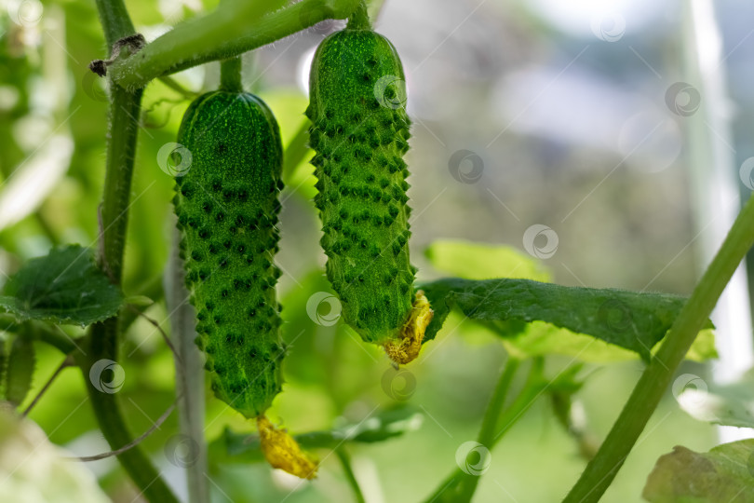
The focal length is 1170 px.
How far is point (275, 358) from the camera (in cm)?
35.5
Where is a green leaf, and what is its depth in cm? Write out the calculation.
Pixel: (558, 309)
Endpoints: (425, 292), (673, 319)
Apparent span = √((673 − 425)² + (319 − 292)²) = 249 px
True span ≈ 7.0 cm
Depth = focal length × true span ÷ apparent span = 1170 × 7.0 ÷ 249 = 32.9 cm
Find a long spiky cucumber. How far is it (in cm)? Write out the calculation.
Pixel: (235, 255)
Endpoints: (219, 90), (275, 465)
Apparent span = √((275 − 219)² + (465 − 90)²) = 379 px
True span ≈ 11.5 cm
Depth = focal length × true span ÷ apparent span = 1170 × 11.5 ÷ 379 = 35.5 cm
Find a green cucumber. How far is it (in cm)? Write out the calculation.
Pixel: (362, 181)
Endpoints: (351, 24), (396, 360)
Apparent span = √((396 − 351)² + (360 − 24)²) = 339 px
True span ≈ 10.0 cm
Depth = focal length × true span ÷ apparent span = 1170 × 10.0 ÷ 339 = 34.5 cm
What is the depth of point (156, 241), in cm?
53.1
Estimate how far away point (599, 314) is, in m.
0.325
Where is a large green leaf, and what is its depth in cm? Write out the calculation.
Pixel: (531, 332)
Endpoints: (425, 253), (716, 357)
Apparent span = √((716 − 425)² + (357 − 253)²) = 309 px
True span ≈ 10.8 cm
Depth = focal length × true span ÷ apparent span = 1170 × 10.8 ÷ 309 = 40.9 cm
